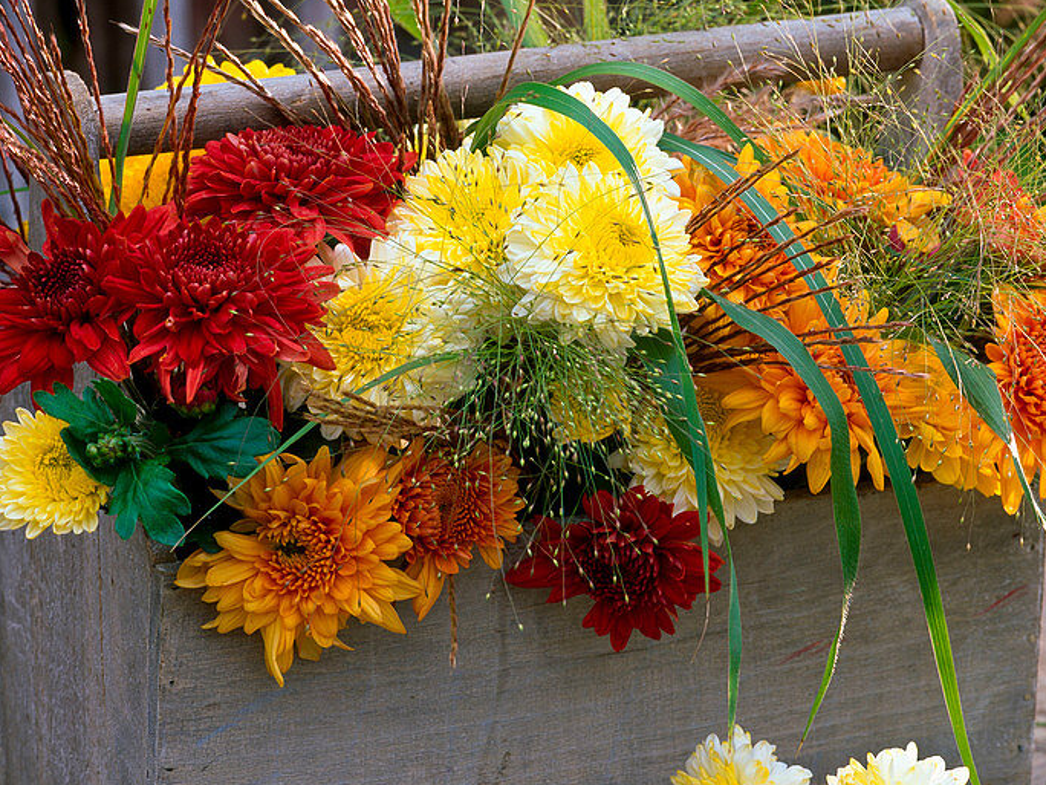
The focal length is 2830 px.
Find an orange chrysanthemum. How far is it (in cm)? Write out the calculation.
Location: (306, 557)
Edge pixels: (220, 631), (390, 484)
Apparent size = sqrt((390 - 220)**2 + (631 - 484)**2) = 225 px
True size ~ 7.8 cm
Distance = focal length * true size / apparent size = 2830 * 7.8 / 225 = 98.1 cm
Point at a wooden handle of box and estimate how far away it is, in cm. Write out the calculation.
Location: (676, 55)
Edge pixels: (84, 109), (959, 49)
Apparent size = sqrt((959 - 84)**2 + (109 - 49)**2) = 877 px
True size ~ 33.9 cm
Distance = focal length * true size / apparent size = 2830 * 33.9 / 877 = 109.4 cm
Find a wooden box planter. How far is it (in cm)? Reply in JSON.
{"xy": [494, 727], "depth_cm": 105.0}
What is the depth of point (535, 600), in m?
1.043
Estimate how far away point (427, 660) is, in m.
1.033
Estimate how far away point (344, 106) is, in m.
1.055
